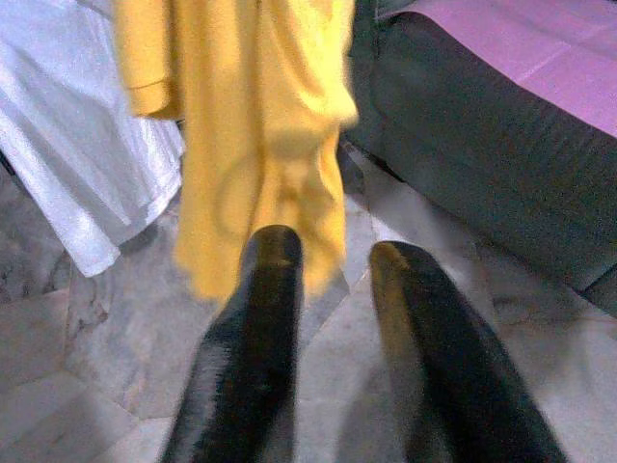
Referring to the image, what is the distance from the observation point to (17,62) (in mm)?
530

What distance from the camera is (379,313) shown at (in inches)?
3.60

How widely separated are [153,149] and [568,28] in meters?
0.819

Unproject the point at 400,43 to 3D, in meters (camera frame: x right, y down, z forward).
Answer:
(0.164, -0.342, 0.691)

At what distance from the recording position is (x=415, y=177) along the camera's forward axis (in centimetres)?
91.0

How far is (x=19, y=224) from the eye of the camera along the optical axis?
971mm

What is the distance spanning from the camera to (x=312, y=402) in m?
0.683

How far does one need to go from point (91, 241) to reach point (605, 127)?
793 millimetres

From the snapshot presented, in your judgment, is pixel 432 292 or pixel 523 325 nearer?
pixel 432 292

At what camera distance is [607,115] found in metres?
0.522

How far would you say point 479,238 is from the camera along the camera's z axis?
892 millimetres

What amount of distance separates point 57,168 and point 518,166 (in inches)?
29.26

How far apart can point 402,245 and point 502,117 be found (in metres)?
0.621

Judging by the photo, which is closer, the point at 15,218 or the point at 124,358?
the point at 124,358

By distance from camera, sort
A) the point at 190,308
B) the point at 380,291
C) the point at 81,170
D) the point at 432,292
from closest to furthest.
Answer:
1. the point at 432,292
2. the point at 380,291
3. the point at 81,170
4. the point at 190,308

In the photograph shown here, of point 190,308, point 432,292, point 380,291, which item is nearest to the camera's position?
point 432,292

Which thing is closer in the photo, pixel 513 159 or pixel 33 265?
pixel 513 159

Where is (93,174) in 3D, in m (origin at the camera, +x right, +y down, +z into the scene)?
(-0.373, -0.104, 0.667)

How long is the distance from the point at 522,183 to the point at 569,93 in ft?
0.530

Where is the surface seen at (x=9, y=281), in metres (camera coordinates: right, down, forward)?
(-0.681, 0.106, 0.875)

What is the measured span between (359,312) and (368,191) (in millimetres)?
336

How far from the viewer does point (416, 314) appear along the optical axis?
0.220 feet

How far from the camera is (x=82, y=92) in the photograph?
0.635 m
